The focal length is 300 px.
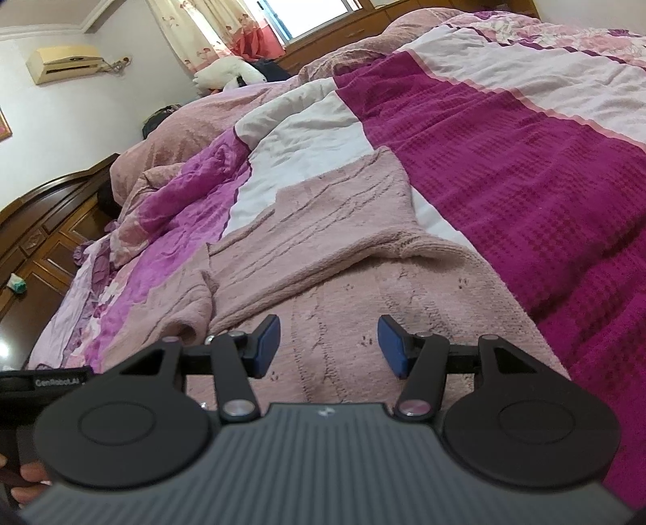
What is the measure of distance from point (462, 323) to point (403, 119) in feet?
1.100

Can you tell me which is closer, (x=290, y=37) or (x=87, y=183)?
(x=87, y=183)

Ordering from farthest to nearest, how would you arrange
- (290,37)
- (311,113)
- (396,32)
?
1. (290,37)
2. (396,32)
3. (311,113)

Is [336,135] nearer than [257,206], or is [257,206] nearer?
[257,206]

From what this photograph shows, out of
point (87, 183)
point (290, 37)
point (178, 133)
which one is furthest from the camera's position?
point (290, 37)

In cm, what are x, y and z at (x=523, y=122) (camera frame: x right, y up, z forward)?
(20.8, 13.3, 25.0)

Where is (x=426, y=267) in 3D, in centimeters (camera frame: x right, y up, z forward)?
(6.5, -1.3, 19.0)

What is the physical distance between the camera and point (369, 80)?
54.6cm

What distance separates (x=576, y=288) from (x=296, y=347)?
182 millimetres

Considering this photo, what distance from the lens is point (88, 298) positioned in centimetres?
72.4

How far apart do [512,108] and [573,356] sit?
290 mm

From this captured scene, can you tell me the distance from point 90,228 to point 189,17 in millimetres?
2074

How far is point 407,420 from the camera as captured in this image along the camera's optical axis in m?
0.053

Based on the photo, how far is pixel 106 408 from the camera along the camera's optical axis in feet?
0.147

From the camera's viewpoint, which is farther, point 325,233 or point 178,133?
point 178,133

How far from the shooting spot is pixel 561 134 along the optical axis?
8.04 inches

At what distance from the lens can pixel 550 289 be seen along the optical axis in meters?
0.130

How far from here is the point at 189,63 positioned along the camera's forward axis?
2150 millimetres

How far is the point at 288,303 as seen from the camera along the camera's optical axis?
239mm

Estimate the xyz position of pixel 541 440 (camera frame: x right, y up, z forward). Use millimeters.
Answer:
(41, -37, 37)

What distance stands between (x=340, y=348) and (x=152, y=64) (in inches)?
127.05

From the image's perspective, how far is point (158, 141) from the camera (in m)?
1.064

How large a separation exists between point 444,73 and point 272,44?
225.6 cm
